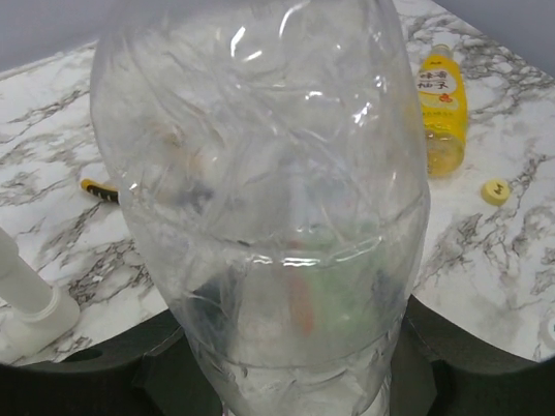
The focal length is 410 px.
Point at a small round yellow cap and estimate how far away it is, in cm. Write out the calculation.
Pixel: (494, 192)
Edge pixels: (483, 185), (508, 197)
Size in the image = √((508 - 483)² + (197 - 185)²) = 28 px
Real size ≈ 3.1 cm
Depth = focal length · real size / size in the image = 410 · 3.1 / 28 = 45.4 cm
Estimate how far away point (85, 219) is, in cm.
39.7
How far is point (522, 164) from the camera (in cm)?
50.1
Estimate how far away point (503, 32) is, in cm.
65.7
